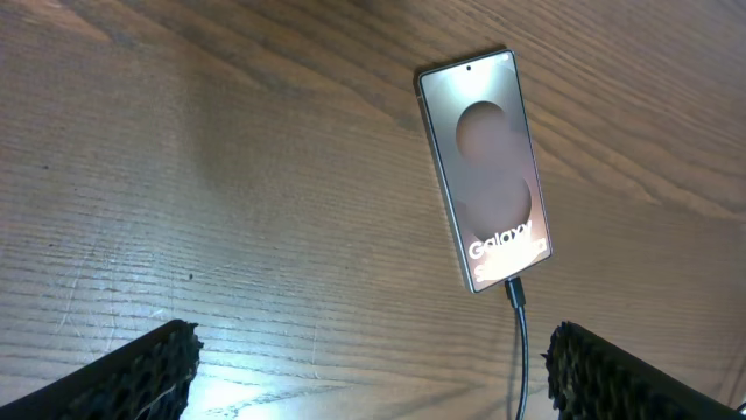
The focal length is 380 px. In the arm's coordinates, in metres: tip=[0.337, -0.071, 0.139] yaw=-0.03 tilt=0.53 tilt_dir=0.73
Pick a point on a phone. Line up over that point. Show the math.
Phone: at (470, 98)
Spot straight below the gripper: (280, 242)
Error right in the picture ≈ 0.125 m
Error up in the picture ≈ 0.093 m
Picture right, in the arm's axes = (cos(yaw), sin(yaw)) = (cos(-0.03), sin(-0.03)) = (1.000, -0.030)
Picture up, in the arm's axes = (-sin(yaw), cos(yaw)) = (0.030, 1.000)
Move = error right · picture right + error up · picture up = 0.125 · (1.000, -0.030) + 0.093 · (0.030, 1.000) = (0.128, 0.089) m
Goal = tip + move = (0.337, -0.071) + (0.128, 0.089) = (0.465, 0.018) m
Distance to move = √(0.128² + 0.089²) = 0.156 m
Lined up already (within 0.02 m)? 0.156 ≥ 0.02, so no
